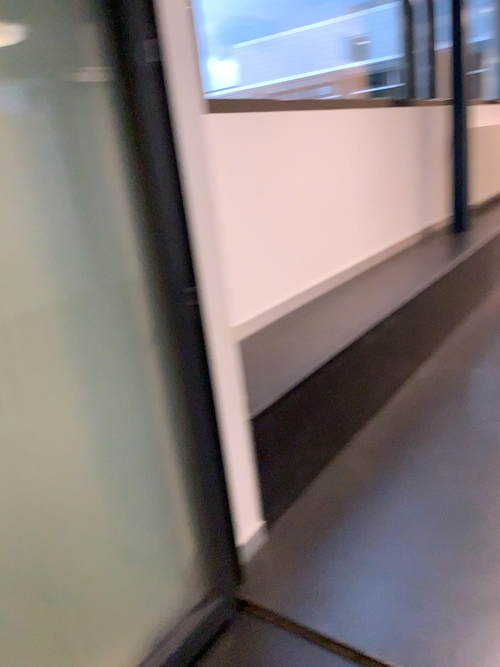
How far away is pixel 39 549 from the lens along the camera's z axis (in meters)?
1.33

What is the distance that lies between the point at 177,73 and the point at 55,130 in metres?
0.64

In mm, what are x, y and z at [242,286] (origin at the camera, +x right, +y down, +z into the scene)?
(-35, -209, 2926)

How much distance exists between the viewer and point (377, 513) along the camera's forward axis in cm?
211

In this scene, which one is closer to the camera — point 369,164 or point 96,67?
point 96,67

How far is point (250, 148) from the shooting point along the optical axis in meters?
2.89

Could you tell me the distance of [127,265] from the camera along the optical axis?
1.42 metres

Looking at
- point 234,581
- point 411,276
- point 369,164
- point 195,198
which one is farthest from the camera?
point 369,164

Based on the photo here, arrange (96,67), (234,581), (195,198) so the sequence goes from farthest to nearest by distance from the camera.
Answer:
(195,198) > (234,581) > (96,67)

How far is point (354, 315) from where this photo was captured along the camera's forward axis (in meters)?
3.01

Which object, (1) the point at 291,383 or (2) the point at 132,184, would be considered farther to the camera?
(1) the point at 291,383

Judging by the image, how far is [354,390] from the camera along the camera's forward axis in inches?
113

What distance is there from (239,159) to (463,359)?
180 cm

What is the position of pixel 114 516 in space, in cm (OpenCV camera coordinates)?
(-37, 52, 152)

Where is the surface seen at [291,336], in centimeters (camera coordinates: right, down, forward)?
(21, 5, 268)

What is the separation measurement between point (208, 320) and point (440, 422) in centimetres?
123

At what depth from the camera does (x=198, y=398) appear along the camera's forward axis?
5.80ft

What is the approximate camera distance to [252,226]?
117 inches

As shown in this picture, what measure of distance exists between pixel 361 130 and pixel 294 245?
1.23m

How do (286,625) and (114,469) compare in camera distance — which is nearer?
(114,469)

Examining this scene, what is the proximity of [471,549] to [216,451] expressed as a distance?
0.93 m

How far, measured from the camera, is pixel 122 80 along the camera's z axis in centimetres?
132

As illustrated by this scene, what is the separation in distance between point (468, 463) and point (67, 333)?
1.79 metres
